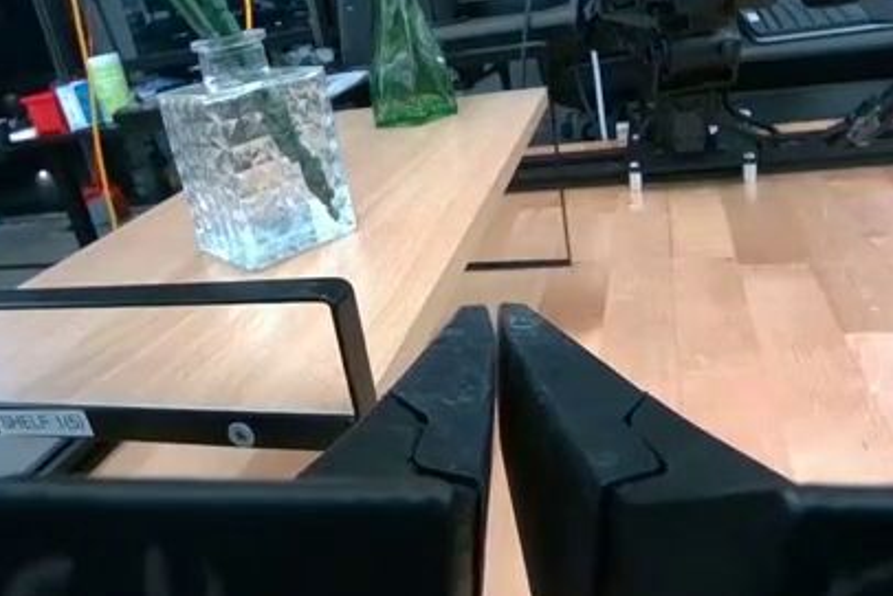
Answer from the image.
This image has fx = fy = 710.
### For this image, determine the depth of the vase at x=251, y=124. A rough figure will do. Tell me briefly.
Around 26cm.

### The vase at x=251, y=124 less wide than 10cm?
yes

